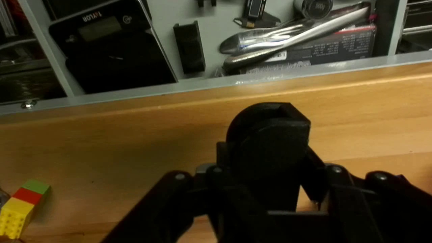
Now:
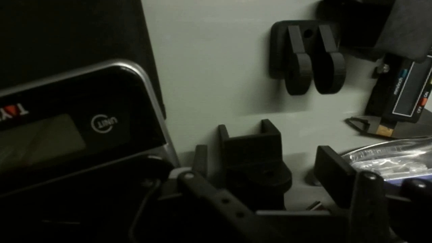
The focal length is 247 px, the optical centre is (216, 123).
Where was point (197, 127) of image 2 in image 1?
[166, 24]
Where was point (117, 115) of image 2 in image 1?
[131, 15]
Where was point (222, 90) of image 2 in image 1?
[175, 6]
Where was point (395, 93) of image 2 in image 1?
[248, 5]
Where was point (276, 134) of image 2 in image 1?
[194, 24]
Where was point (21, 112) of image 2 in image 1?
[99, 15]
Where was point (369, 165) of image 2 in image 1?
[247, 42]
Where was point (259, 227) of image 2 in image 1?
on the gripper
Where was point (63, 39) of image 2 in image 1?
out of view
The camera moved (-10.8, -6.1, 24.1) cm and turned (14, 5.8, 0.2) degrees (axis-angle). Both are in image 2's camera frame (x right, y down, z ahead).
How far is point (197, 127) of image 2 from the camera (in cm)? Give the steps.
Match in image 1: (166, 24)
Lens distortion: small
With the camera's turn undone = (166, 24) rotated by (-14, -5.8, -0.2) degrees = (143, 88)
Parallax in x = 143 - 197 = -54 px
Pixels from centre = 143 - 216 = -73 px
Depth = (focal length * move right - pixels from centre * move ahead) / parallax = (247 * (-10.8) - (-73) * 24.1) / (-54) = (-2667.6 - (-1759.3)) / (-54) = -908.3 / (-54) = 16.8 cm
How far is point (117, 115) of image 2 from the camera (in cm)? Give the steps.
Match in image 1: (131, 15)
Lens distortion: small
With the camera's turn undone = (131, 15) rotated by (-14, -5.8, -0.2) degrees = (109, 79)
Parallax in y = 79 - 115 = -36 px
Pixels from centre = 79 - 123 = -44 px
Depth = (focal length * move down - pixels from centre * move ahead) / parallax = (247 * (-6.1) - (-44) * 24.1) / (-36) = (-1506.7 - (-1060.4)) / (-36) = -446.3 / (-36) = 12.4 cm
